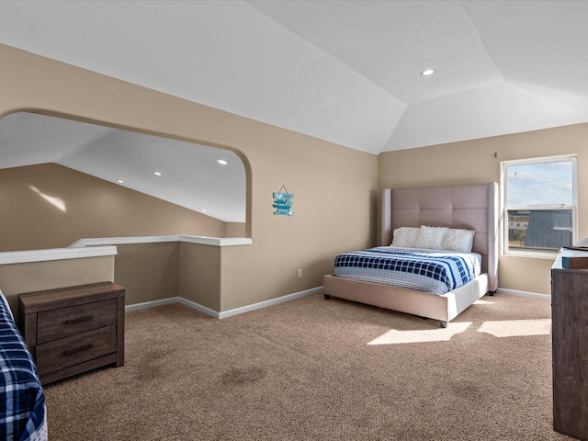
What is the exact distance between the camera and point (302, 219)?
4383 millimetres

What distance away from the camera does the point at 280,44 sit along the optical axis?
2.89 m

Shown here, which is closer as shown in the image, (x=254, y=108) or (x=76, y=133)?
(x=254, y=108)

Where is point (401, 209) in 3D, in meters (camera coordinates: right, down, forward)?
(1.78, -0.17, 5.34)

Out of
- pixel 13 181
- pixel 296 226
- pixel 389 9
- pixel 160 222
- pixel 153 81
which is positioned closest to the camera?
pixel 389 9

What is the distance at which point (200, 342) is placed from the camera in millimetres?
2887

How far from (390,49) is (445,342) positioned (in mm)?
2716

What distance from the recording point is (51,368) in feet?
6.89

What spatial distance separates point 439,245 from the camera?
4621mm

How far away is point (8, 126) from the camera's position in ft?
11.6

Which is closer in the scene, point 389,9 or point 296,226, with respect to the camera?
point 389,9

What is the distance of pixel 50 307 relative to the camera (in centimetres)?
210

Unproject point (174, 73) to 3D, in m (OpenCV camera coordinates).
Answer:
(-1.06, -1.30, 2.85)

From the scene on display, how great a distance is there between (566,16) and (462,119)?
2.87 meters

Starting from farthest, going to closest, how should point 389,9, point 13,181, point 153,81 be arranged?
point 13,181, point 153,81, point 389,9

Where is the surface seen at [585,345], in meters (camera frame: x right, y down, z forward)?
(1.45, 0.62, 1.60)

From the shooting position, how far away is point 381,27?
104 inches

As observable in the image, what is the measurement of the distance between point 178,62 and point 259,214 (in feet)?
5.84

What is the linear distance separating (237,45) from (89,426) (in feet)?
9.41

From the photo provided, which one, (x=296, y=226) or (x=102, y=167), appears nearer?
(x=296, y=226)

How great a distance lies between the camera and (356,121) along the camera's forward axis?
459cm

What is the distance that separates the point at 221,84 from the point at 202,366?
2.52 metres

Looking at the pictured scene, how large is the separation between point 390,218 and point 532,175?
2023 millimetres
